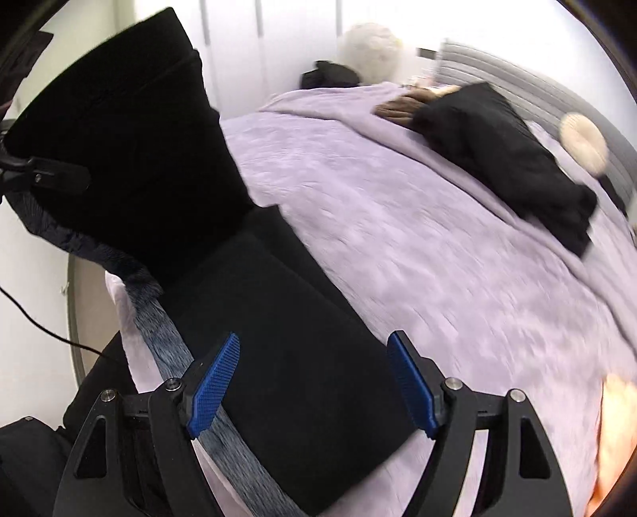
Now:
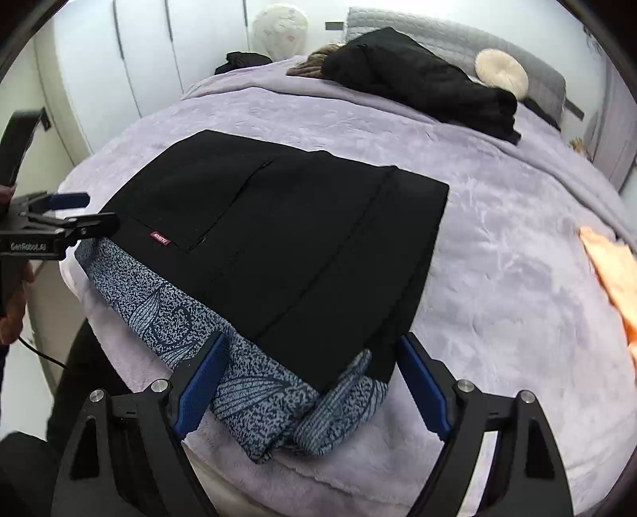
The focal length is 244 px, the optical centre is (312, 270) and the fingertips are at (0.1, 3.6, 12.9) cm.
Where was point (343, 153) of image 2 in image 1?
[409, 257]
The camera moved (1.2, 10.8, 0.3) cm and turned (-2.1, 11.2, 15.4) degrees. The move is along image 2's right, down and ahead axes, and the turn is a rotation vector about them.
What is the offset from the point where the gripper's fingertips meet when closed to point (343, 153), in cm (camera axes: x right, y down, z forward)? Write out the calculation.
In image 1: (409, 257)
Lens distortion: too large to triangulate
Estimated depth ~ 30.0 cm
Right of the camera ~ 4.3 cm
Down from the camera ~ -15.8 cm
Offset = (right, down, depth) - fingertips = (4.3, -15.8, 30.0) - (0.1, 3.6, 12.9) = (4.2, -19.4, 17.1) cm
Between the fingers? no
